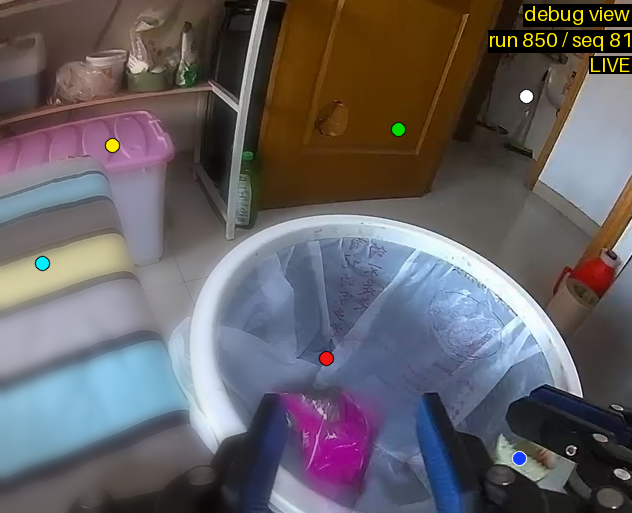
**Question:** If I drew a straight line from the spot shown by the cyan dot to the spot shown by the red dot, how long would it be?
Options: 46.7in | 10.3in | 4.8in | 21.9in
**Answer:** 10.3in

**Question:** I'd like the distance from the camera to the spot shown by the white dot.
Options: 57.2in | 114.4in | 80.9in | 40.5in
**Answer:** 114.4in

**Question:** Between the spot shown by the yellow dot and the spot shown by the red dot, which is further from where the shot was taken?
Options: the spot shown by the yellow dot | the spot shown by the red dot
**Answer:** the spot shown by the yellow dot

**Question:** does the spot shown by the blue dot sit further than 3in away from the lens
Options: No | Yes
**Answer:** Yes

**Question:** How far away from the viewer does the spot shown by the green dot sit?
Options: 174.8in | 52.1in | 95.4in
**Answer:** 52.1in

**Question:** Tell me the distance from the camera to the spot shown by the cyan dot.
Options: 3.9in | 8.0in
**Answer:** 8.0in

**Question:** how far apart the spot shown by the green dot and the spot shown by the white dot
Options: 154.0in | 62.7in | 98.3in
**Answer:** 98.3in

